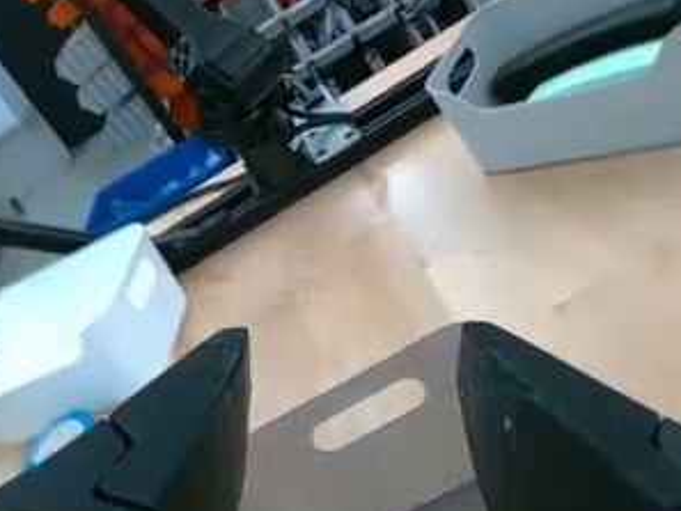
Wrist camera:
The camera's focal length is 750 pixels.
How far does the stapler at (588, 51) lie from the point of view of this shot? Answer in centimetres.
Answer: 53.6 centimetres
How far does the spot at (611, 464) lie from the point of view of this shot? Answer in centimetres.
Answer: 6.8 centimetres
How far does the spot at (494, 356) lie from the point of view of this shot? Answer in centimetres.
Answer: 9.4 centimetres
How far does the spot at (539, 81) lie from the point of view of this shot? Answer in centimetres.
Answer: 56.9 centimetres
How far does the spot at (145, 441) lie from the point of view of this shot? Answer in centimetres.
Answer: 6.9 centimetres
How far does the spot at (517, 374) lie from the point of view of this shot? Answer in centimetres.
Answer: 8.8 centimetres
